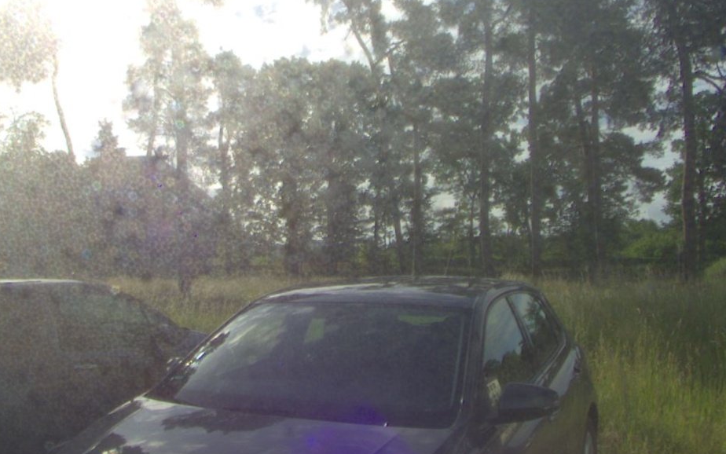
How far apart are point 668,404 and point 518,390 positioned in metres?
4.62

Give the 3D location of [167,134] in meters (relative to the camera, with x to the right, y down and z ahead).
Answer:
(-15.18, -6.92, 58.68)

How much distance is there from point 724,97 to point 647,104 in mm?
5464

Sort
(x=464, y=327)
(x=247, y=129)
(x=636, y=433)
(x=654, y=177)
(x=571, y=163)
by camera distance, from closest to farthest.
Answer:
(x=464, y=327)
(x=636, y=433)
(x=654, y=177)
(x=571, y=163)
(x=247, y=129)

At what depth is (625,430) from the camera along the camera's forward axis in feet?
20.4

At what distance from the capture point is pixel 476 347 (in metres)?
3.26

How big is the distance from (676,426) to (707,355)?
105 inches

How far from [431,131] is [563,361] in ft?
174

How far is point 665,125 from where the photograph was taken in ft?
135

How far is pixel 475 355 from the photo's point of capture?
3237 mm

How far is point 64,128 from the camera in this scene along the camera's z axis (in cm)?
4375

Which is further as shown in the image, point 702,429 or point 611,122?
point 611,122

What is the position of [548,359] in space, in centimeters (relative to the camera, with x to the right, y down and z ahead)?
(93, 66, 417)

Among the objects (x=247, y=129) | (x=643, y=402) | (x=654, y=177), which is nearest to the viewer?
(x=643, y=402)

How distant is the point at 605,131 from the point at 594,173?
15.0 ft

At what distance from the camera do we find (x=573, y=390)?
4167mm

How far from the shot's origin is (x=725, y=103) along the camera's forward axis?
44982mm

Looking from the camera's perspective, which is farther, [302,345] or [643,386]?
[643,386]

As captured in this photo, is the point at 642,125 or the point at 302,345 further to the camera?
the point at 642,125

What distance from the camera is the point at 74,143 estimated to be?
43.8 m

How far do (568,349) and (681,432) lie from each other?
199 cm

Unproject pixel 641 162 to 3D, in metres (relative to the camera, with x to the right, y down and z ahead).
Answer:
(16.42, -3.64, 50.87)

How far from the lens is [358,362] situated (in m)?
4.27
